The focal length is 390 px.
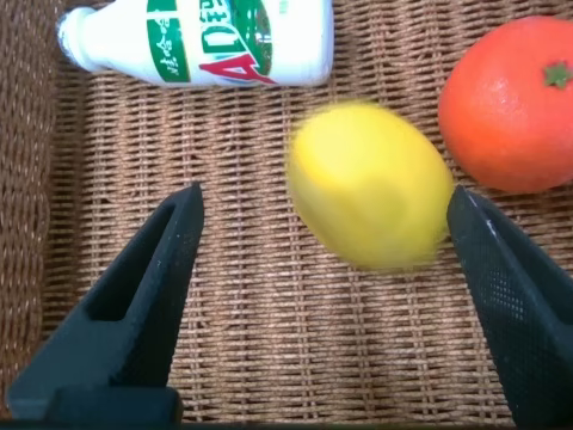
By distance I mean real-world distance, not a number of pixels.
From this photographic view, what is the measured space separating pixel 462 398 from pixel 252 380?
0.338ft

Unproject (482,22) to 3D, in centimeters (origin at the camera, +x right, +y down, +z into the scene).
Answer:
(11.2, -11.0, 21.8)

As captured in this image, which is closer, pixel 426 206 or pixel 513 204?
pixel 426 206

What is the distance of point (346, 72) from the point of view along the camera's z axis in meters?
0.226

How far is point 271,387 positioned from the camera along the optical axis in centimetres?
19.7

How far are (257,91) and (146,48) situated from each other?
65 mm

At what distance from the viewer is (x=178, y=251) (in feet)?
0.341

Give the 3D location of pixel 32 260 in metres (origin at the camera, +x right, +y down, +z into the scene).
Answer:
(-0.141, 0.026, 0.217)

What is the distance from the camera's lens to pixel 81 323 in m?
0.078

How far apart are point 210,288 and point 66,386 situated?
0.485ft

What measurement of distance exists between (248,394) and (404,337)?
0.084 m

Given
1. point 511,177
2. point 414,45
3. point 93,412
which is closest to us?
point 93,412

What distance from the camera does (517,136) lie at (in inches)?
6.03

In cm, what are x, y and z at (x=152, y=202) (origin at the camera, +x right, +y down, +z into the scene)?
(-7.8, -0.7, 22.9)

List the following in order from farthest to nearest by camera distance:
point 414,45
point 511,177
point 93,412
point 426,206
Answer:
point 414,45 → point 511,177 → point 426,206 → point 93,412

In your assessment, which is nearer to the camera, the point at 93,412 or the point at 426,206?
the point at 93,412

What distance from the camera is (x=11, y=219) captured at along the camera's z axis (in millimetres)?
206

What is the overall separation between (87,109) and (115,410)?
235 millimetres

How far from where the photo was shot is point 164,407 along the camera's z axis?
6.1 cm

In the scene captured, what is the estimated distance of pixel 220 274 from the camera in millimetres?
213

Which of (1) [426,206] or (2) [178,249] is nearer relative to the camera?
(2) [178,249]

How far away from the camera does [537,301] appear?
0.259 ft

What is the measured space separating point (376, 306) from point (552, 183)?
0.097 meters
